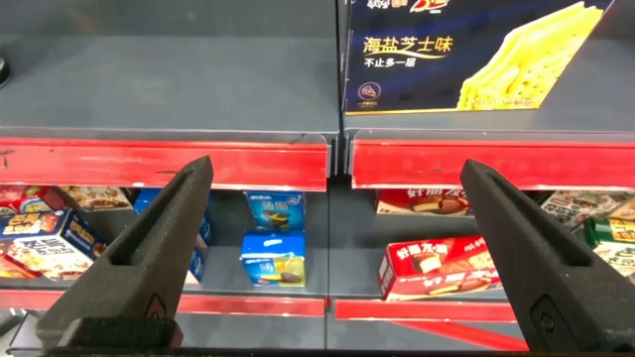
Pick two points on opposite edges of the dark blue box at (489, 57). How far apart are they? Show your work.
Actual size ≈ 15.8 cm
Edge pixels: (348, 57), (572, 57)
Size in pixels = 572 - 348 = 224 px
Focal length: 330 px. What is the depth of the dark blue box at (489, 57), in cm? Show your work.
Distance = focal length * actual size / size in pixels = 330 * 15.8 / 224 = 23.3 cm
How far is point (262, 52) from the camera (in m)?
0.335
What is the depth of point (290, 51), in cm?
33.8
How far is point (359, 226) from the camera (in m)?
0.674
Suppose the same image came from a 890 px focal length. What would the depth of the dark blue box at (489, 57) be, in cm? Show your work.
Distance = focal length * actual size / size in pixels = 890 * 15.8 / 224 = 62.8 cm
